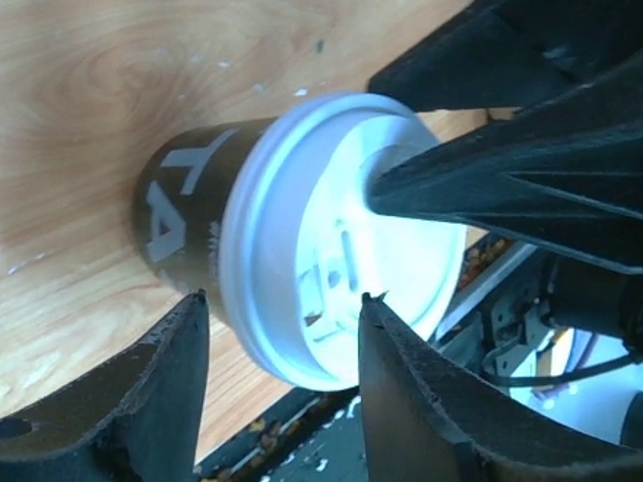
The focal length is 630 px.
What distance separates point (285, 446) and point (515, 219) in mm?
202

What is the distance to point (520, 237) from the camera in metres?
0.181

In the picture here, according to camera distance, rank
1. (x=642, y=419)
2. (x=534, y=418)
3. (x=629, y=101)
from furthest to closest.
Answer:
(x=642, y=419) > (x=629, y=101) > (x=534, y=418)

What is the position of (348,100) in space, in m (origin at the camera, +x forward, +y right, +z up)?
(0.175, 0.007, 0.039)

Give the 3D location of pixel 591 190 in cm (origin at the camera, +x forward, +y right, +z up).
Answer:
(16.3, 6.8, 1.3)

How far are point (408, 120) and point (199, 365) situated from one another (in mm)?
96

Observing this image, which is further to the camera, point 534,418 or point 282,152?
point 282,152

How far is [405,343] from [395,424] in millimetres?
17

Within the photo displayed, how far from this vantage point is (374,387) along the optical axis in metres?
0.118

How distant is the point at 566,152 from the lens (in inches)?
6.13

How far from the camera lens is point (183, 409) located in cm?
10.4

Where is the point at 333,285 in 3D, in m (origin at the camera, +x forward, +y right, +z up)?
(0.167, 0.003, -0.012)

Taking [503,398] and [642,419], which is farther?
[642,419]

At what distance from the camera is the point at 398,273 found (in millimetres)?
187

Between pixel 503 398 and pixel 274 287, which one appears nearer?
pixel 503 398

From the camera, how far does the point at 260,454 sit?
0.326 metres

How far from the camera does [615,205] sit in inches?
6.37

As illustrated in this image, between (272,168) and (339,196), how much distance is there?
0.062 feet

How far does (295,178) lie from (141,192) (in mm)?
94

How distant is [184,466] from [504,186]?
4.22 inches

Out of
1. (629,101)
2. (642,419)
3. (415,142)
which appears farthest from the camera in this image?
(642,419)

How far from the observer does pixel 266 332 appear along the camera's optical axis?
165mm

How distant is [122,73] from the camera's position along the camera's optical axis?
0.227 meters
